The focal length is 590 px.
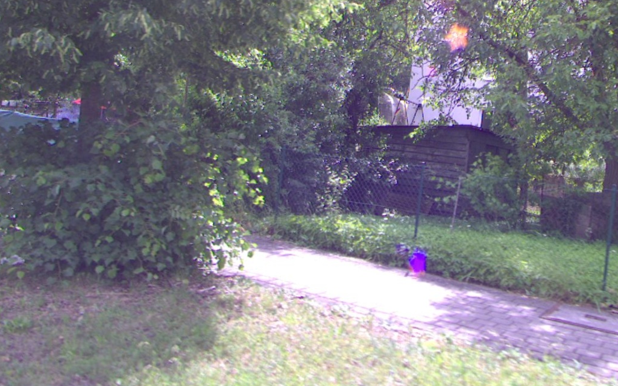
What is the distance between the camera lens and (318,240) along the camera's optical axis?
8385 millimetres

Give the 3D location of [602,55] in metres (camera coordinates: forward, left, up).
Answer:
(9.98, -5.29, 2.39)

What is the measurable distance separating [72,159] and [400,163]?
11.0 metres

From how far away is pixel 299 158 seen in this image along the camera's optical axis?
11.6 meters

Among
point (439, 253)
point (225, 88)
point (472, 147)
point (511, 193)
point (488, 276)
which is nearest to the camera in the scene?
point (225, 88)

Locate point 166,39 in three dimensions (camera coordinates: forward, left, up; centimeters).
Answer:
(526, 118, 125)

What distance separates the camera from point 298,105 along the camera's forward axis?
11816 millimetres

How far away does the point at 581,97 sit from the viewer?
29.5 ft

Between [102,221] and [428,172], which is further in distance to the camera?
[428,172]

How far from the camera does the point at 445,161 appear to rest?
1482cm

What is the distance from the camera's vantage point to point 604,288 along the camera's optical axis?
20.6ft

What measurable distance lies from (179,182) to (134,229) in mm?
818

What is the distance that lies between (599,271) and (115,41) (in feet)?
20.0

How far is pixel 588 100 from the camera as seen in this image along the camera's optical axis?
9065 mm

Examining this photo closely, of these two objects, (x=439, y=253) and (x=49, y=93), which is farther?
(x=439, y=253)

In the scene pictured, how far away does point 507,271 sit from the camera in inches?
265

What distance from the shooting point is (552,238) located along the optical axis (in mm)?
9801

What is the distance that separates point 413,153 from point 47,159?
11.1 meters

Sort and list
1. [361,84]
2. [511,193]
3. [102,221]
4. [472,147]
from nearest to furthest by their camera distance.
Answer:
[102,221] < [511,193] < [361,84] < [472,147]

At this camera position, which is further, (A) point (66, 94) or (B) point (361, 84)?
(B) point (361, 84)

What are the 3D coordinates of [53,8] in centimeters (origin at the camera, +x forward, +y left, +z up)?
(479, 187, 134)

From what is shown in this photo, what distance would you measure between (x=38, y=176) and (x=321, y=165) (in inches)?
254

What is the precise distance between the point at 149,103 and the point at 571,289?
4.72 metres
